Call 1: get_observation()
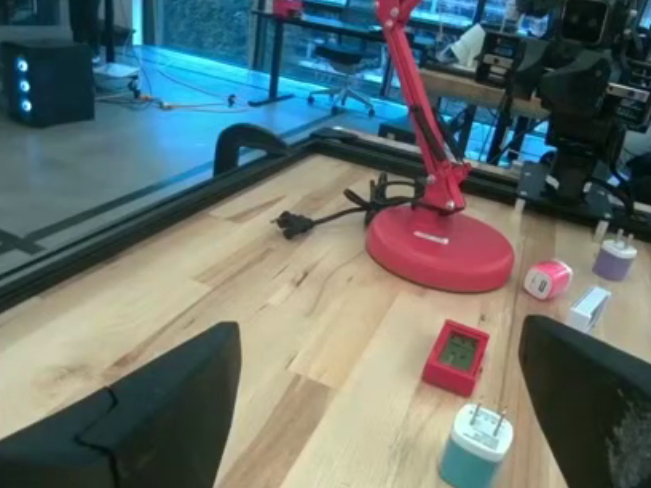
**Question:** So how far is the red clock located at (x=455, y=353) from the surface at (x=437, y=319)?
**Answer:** Approx. 6.0 cm

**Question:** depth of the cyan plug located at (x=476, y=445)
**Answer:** Approx. 25.9 cm

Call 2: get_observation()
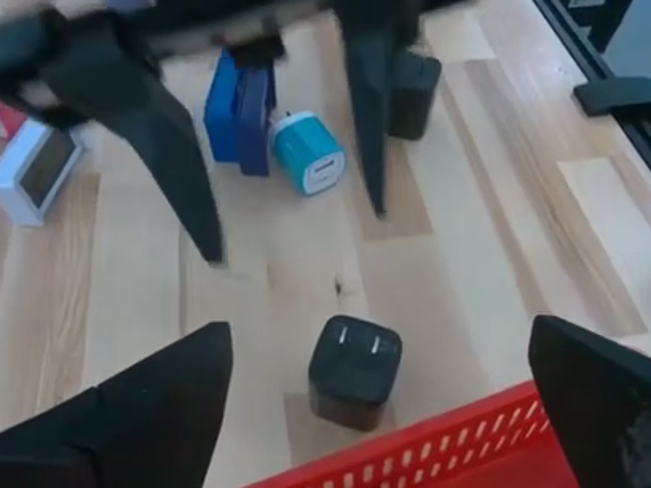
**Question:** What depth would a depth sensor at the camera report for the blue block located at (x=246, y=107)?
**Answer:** Approx. 28.2 cm

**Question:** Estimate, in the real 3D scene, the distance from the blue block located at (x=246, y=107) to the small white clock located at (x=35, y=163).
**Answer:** Approx. 11.1 cm

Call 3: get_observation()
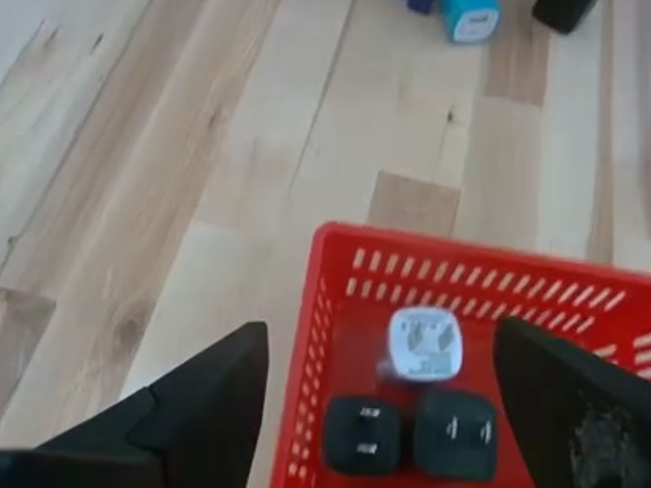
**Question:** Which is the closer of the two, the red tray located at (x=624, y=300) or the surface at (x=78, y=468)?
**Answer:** The surface at (x=78, y=468)

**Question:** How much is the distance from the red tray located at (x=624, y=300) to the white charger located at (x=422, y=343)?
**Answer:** Approx. 9.0 cm

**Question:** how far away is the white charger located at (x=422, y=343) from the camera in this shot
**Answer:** Approx. 20.8 cm

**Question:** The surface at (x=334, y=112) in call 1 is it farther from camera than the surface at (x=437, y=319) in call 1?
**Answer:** Yes

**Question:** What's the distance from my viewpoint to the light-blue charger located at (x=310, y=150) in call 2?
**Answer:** Approx. 27.2 cm

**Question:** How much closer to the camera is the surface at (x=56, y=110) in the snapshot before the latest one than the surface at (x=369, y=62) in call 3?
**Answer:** 12.1 cm

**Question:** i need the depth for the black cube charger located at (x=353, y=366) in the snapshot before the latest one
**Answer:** Approx. 19.3 cm

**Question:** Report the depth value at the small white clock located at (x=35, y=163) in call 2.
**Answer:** Approx. 26.7 cm

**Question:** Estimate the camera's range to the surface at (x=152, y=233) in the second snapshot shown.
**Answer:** Approx. 27.6 cm

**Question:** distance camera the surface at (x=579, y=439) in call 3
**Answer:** Approx. 7.4 cm

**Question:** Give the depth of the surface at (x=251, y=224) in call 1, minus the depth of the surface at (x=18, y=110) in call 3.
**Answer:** 24.6 cm

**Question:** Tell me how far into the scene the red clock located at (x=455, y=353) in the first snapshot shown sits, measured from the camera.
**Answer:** Approx. 36.5 cm

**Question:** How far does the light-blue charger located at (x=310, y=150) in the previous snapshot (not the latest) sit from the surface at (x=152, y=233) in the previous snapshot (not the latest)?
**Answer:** Approx. 9.4 cm

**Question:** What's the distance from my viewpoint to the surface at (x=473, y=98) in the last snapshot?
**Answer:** Approx. 31.3 cm

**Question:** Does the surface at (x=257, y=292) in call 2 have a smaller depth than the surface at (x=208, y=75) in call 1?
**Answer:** Yes

